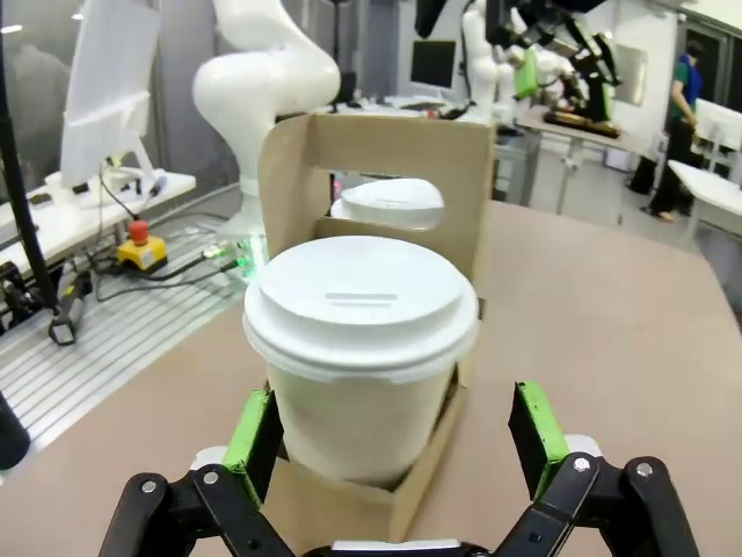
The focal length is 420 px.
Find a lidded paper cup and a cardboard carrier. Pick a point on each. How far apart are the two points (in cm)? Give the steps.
Lidded paper cup: at (359, 348), depth ≈ 13.0 cm
Cardboard carrier: at (457, 174), depth ≈ 17.5 cm
Offset across the image ≈ 7.9 cm
Depth offset = 17.5 - 13.0 = 4.5 cm
Straight-line distance = √(offset across the image² + depth offset²) = √(7.9² + 4.5²) = 9.1 cm
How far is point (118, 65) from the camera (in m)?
0.72
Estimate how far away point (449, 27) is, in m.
5.30
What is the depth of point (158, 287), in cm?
73.3
